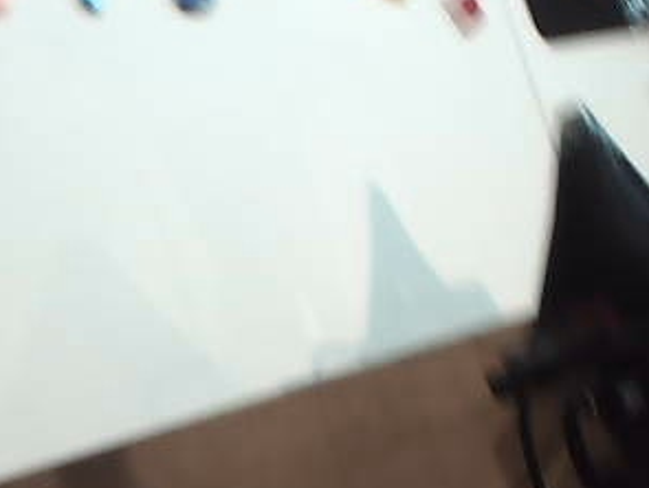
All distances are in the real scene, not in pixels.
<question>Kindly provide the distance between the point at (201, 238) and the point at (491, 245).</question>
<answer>A straight line from the point at (201, 238) to the point at (491, 245) would be 187 mm long.</answer>
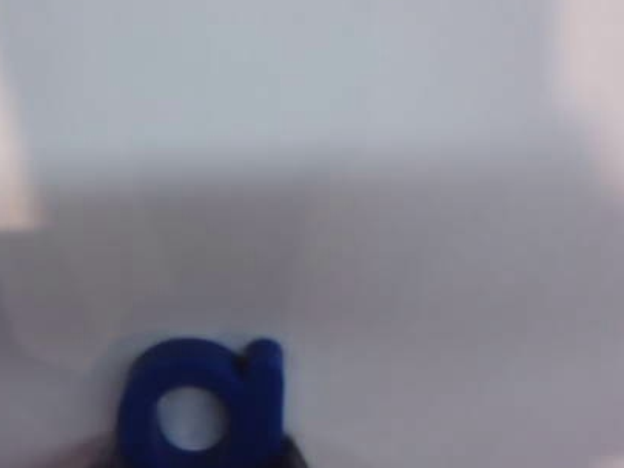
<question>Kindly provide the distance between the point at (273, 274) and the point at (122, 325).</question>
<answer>A straight line from the point at (273, 274) to the point at (122, 325) would be 22 mm long.</answer>
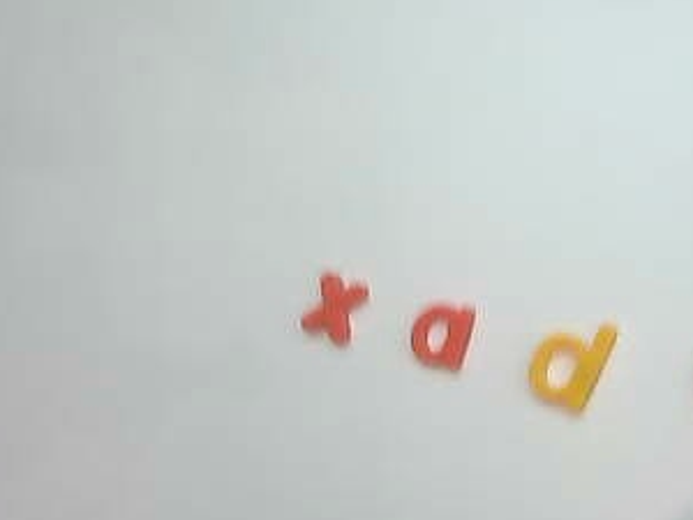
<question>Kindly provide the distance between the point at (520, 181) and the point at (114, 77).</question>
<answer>A straight line from the point at (520, 181) to the point at (114, 77) would be 207 mm long.</answer>
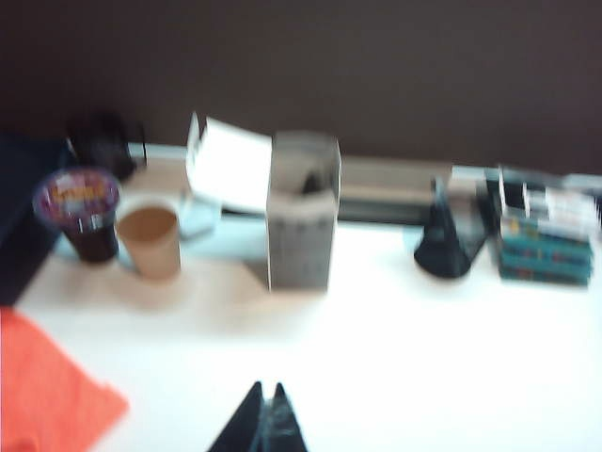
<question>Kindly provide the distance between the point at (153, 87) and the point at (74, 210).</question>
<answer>A straight line from the point at (153, 87) to the point at (74, 210) would be 234 mm long.</answer>
